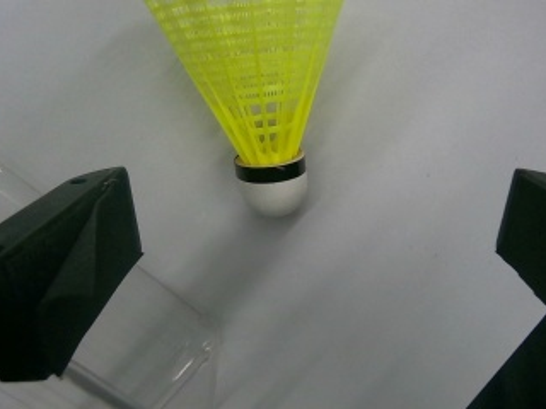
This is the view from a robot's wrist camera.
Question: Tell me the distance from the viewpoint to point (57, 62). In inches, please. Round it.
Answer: Around 6 inches

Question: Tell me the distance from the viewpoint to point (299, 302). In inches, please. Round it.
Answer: Around 6 inches

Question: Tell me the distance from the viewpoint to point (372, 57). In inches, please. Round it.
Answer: Around 6 inches

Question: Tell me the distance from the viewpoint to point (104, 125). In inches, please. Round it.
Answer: Around 6 inches

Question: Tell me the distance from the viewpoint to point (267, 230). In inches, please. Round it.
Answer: Around 6 inches

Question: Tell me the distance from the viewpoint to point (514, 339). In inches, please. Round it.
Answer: Around 7 inches

